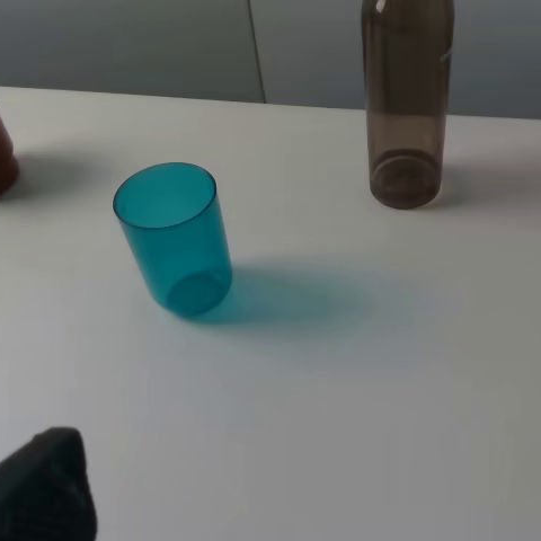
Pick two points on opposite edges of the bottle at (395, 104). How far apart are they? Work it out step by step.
Actual size ≈ 6.0 cm
Edges: (366, 104), (446, 104)
Apparent size = 446 - 366 = 80 px
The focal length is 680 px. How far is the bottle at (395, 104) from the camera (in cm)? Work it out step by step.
Depth = focal length × actual size / apparent size = 680 × 6.0 / 80 = 51.0 cm
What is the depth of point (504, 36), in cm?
75.1
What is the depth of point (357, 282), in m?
0.535
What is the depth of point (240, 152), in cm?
64.4
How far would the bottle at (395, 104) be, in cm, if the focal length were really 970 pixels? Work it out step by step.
Depth = focal length × actual size / apparent size = 970 × 6.0 / 80 = 72.8 cm
